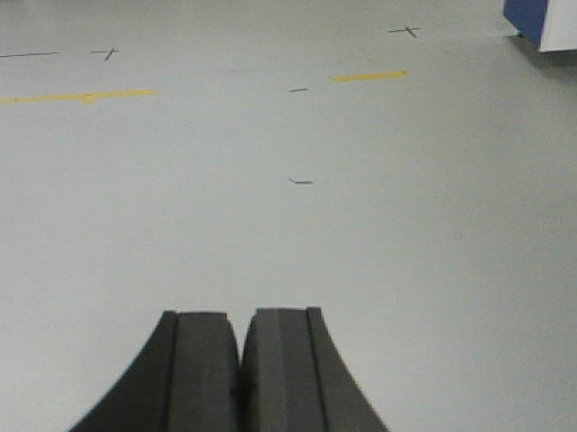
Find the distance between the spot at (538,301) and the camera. That's 1.361 metres.
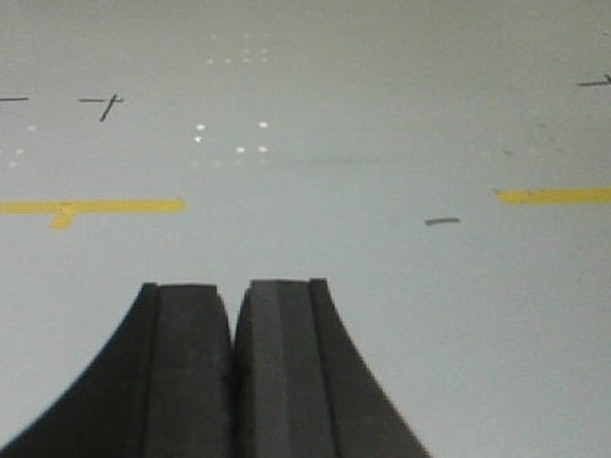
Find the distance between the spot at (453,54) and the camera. That's 2.034 metres.
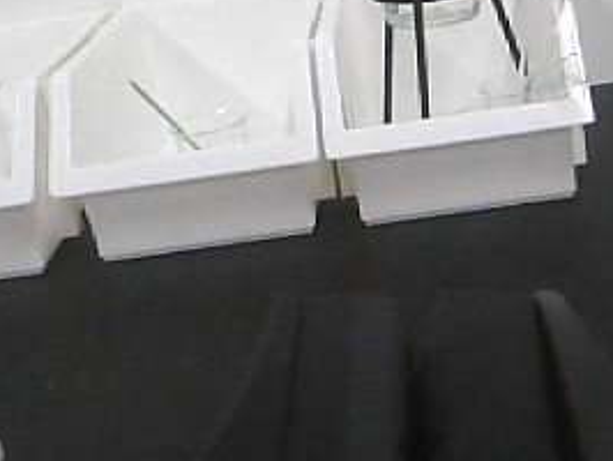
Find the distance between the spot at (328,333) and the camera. That's 0.105 metres.
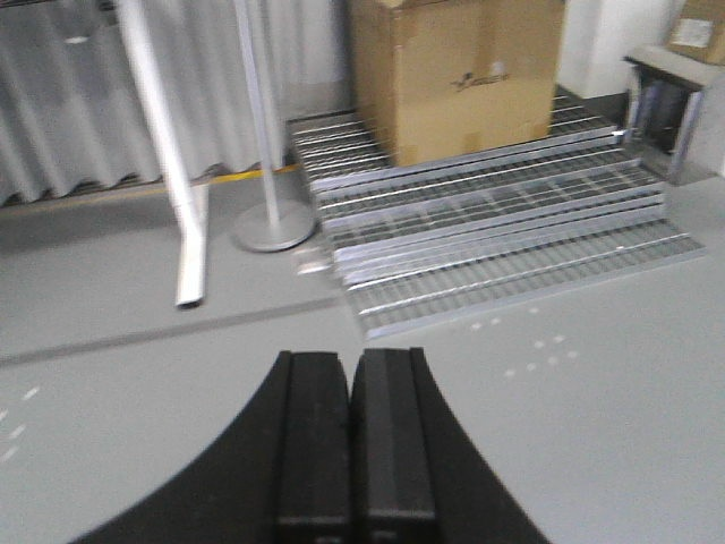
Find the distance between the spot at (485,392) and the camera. That's 1.222 metres.
